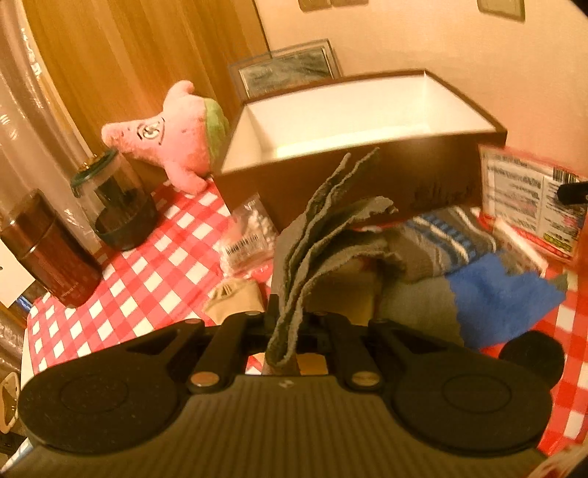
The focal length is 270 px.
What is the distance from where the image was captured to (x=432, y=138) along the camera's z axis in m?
0.23

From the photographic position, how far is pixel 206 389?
0.186 ft

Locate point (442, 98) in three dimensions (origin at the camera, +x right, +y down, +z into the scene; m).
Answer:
(0.253, -0.220, 0.350)

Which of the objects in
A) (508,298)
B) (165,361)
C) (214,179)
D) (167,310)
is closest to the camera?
(165,361)

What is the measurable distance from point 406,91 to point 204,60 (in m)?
0.42

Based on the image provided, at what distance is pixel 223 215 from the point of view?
0.42 meters

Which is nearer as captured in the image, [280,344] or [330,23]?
[280,344]

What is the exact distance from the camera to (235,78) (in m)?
0.48

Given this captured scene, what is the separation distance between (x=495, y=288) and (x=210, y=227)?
0.38 meters

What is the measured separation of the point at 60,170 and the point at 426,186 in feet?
1.91

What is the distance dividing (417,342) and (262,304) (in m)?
0.21

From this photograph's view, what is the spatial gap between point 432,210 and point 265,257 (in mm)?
211

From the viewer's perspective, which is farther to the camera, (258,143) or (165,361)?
(258,143)

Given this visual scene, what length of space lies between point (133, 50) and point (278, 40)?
35.6cm

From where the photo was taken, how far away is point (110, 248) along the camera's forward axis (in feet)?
1.47

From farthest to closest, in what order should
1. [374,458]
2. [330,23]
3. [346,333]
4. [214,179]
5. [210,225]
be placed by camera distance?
[330,23] > [210,225] > [214,179] > [346,333] > [374,458]

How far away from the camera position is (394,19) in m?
0.36

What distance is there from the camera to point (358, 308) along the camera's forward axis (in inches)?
8.94

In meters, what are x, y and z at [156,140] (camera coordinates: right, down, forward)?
(-0.228, -0.165, 0.424)

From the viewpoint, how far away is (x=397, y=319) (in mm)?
221

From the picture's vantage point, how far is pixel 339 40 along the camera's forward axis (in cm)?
46.7

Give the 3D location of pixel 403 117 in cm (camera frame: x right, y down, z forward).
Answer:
(22.1, -21.9, 44.8)

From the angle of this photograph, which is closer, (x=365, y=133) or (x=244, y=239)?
(x=244, y=239)
